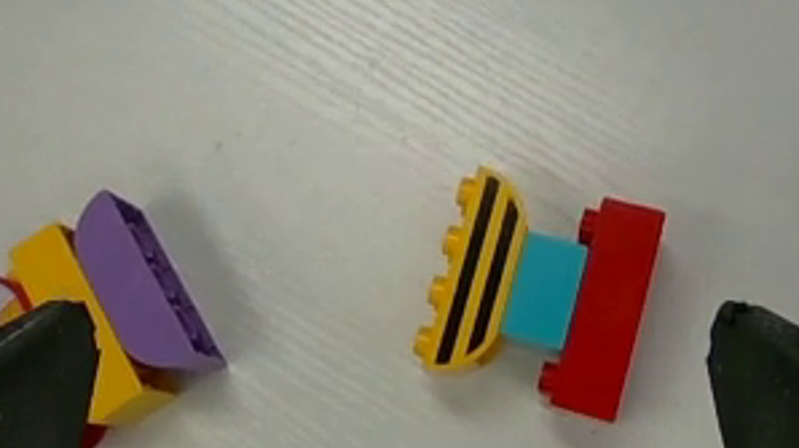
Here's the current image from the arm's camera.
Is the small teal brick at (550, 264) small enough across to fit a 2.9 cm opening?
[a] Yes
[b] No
a

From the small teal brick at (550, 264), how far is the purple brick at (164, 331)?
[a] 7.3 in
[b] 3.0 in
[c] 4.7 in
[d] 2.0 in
c

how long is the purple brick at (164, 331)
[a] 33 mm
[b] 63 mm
b

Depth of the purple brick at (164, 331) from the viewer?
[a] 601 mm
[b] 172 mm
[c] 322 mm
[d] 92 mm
c

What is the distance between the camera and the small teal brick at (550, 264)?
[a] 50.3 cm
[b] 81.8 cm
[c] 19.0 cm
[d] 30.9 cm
d

